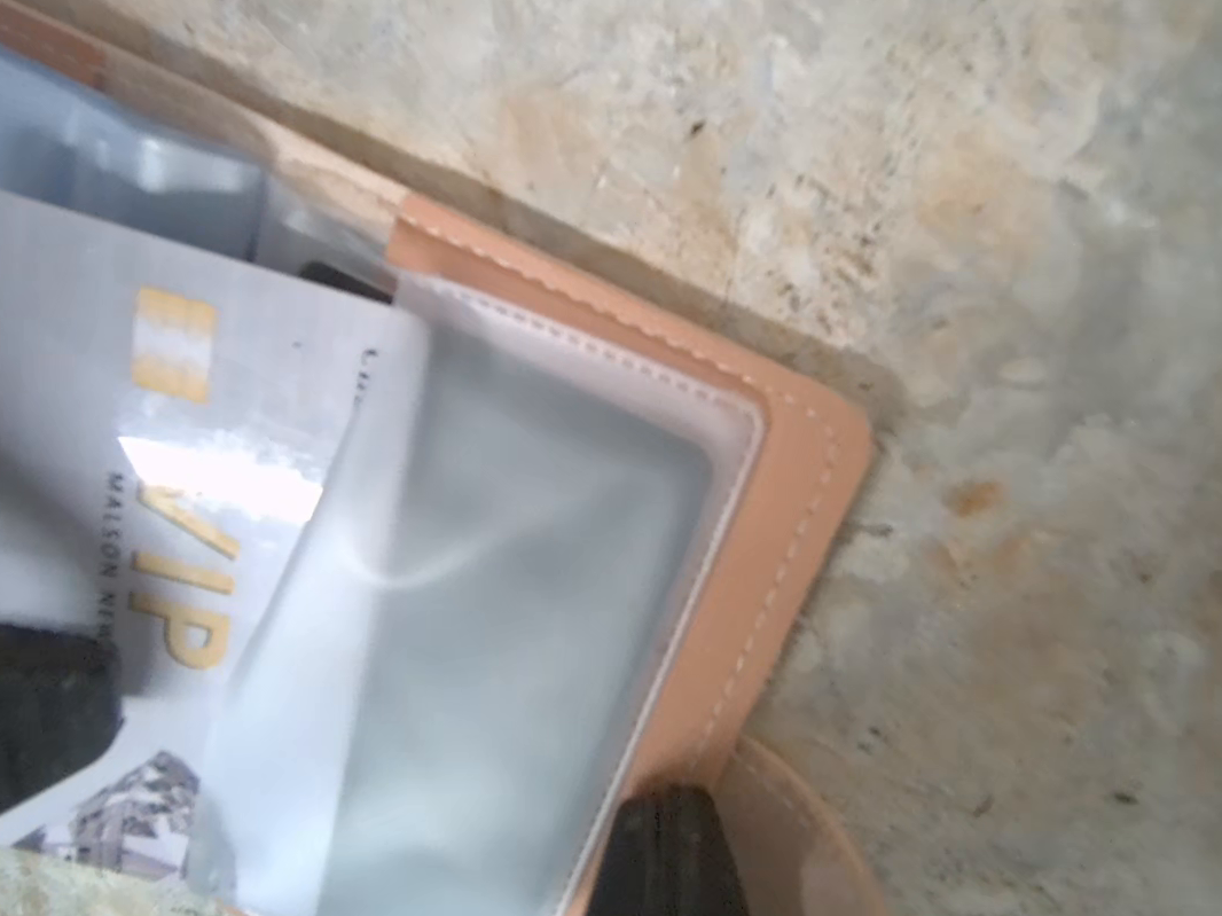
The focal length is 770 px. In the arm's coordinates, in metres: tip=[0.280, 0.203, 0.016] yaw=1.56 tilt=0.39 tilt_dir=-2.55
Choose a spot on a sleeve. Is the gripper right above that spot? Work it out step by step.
Sleeve: at (506, 611)
Going straight down, the gripper lands at: (684, 790)
Error right in the picture ≈ -0.022 m
Error up in the picture ≈ 0.024 m
Picture right, in the arm's axes = (cos(yaw), sin(yaw)) = (cos(1.56), sin(1.56)) = (0.011, 1.000)
Picture up, in the arm's axes = (-sin(yaw), cos(yaw)) = (-1.000, 0.011)
Move = error right × picture right + error up × picture up = -0.022 × (0.011, 1.000) + 0.024 × (-1.000, 0.011) = (-0.024, -0.022) m
Target = tip + move = (0.280, 0.203) + (-0.024, -0.022) = (0.256, 0.181) m
Length of the move = √((-0.024)² + (-0.022)²) = 0.033 m
Lined up (within 0.02 m)? 0.033 ≥ 0.02, so no
